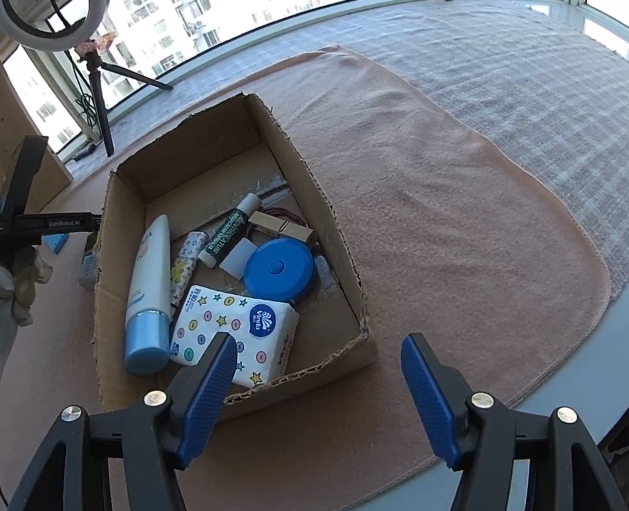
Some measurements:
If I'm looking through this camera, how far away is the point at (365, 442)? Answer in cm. approximately 15.7 centimetres
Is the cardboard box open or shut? Open
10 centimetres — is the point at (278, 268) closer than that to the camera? no
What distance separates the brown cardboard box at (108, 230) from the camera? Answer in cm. approximately 22.5 centimetres
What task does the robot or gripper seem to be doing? It seems to be putting small items into a cardboard box or taking them out.
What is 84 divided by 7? 12
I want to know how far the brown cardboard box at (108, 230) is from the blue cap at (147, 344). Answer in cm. approximately 12.3 centimetres
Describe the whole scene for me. An open cardboard box holding a white tube, a patterned white packet, a round blue item and several other small things sits on a pinkish-brown cloth. Black gripper jaws with blue pads are in the foreground, and part of another dark device is at the left. Behind the box are a grey checked cloth, a ring light, a small tripod and windows with buildings outside.
